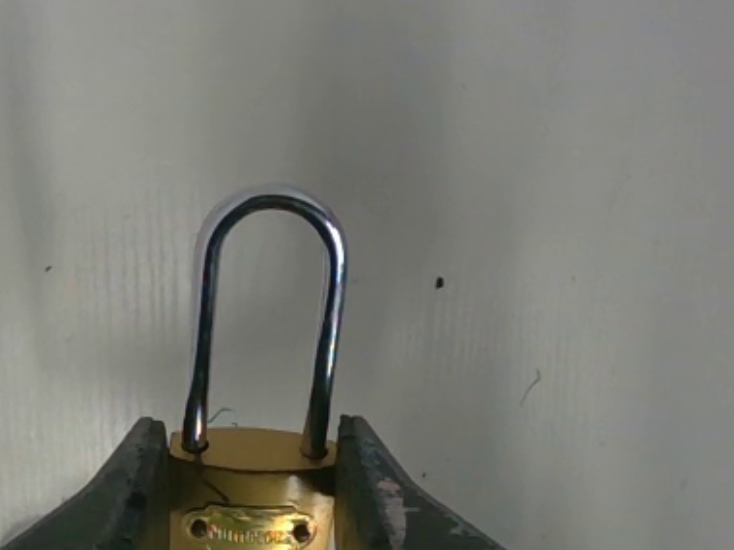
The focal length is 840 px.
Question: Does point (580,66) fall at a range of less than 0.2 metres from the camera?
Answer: No.

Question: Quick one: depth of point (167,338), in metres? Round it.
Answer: 0.29 metres.

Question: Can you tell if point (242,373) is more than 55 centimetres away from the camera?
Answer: No.

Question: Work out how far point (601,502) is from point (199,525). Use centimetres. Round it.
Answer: 30 centimetres.

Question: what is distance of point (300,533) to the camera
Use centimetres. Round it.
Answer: 13 centimetres.

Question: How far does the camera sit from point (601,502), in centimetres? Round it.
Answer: 39 centimetres.

